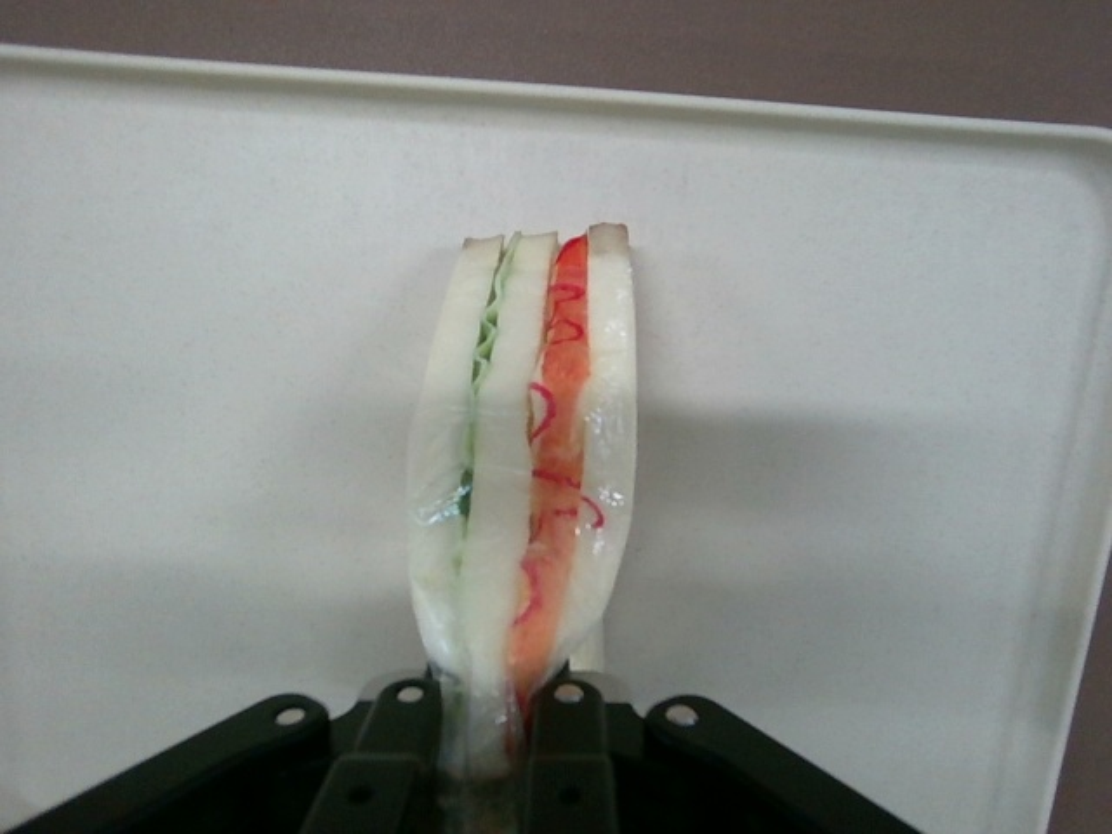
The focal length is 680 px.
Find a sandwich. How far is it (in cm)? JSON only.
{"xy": [522, 469], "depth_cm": 13.2}
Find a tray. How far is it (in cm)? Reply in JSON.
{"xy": [209, 348], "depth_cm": 20.8}
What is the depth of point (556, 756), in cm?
9.4
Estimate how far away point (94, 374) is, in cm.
20.9
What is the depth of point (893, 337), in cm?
21.1
